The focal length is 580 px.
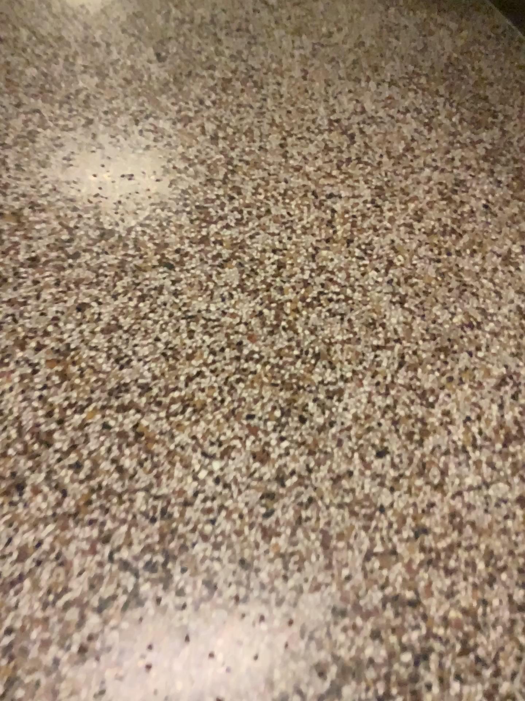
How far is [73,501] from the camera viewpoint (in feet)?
3.71

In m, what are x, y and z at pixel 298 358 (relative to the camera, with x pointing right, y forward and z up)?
(0.09, 1.38, -0.04)

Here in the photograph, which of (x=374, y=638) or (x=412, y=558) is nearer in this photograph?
(x=374, y=638)

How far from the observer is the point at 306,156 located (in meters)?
1.85

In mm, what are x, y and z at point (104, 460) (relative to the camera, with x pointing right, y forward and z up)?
(-325, 1187, -241)

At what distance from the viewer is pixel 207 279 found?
1.50 metres

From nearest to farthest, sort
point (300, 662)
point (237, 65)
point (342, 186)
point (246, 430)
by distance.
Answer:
point (300, 662) → point (246, 430) → point (342, 186) → point (237, 65)

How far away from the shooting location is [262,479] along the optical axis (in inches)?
47.0

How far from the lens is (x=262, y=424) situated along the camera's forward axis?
4.17 ft

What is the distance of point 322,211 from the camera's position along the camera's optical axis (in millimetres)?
1701

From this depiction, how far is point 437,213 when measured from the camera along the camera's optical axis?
1.75 metres

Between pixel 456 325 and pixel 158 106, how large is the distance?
1.22m

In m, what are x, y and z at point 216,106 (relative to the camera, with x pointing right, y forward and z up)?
(-0.16, 1.97, 0.81)

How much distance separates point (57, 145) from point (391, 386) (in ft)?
4.07

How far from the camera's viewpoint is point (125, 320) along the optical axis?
140 cm

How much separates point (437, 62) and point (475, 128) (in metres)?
0.43

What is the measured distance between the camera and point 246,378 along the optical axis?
1.34m

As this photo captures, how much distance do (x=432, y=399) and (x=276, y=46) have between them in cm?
160

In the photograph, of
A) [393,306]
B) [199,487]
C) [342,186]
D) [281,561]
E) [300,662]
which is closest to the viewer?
[300,662]

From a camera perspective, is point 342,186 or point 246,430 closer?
point 246,430

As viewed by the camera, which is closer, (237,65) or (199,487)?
(199,487)

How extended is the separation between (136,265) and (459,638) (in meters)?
1.11

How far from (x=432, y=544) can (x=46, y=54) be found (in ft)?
6.64
